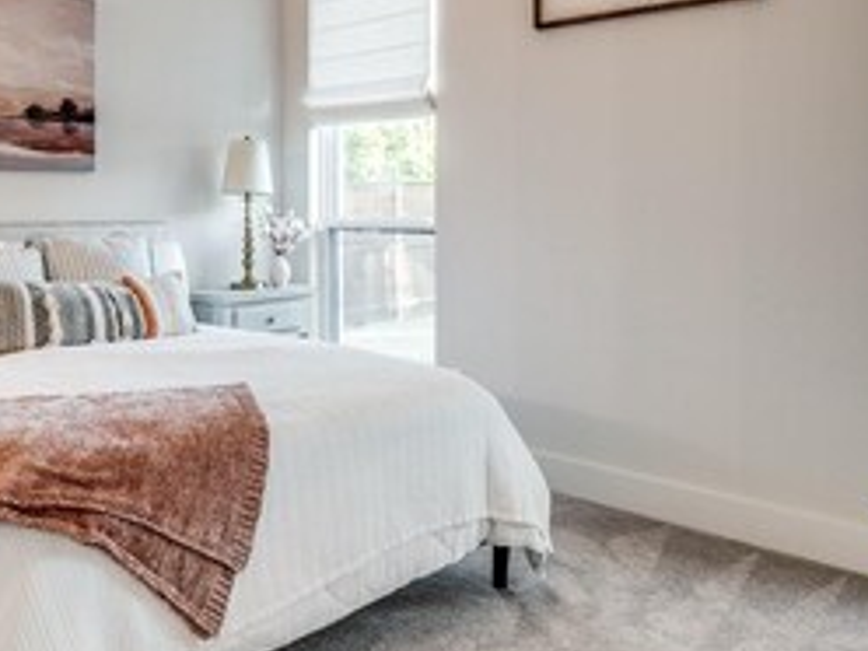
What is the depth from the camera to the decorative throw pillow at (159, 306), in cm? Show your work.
Opposite edges: (119, 281), (186, 281)
True size across the view ≈ 24.6 cm
Size in pixels = 186 − 119 = 67 px
Focal length ≈ 910 px
Distance = focal length × true size / size in pixels = 910 × 24.6 / 67 = 334.1 cm
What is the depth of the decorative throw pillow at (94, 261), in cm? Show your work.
Opposite edges: (42, 257), (146, 258)
True size across the view ≈ 39.7 cm
Size in pixels = √((146 − 42)² + (258 − 257)²) = 104 px
Distance = focal length × true size / size in pixels = 910 × 39.7 / 104 = 347.4 cm
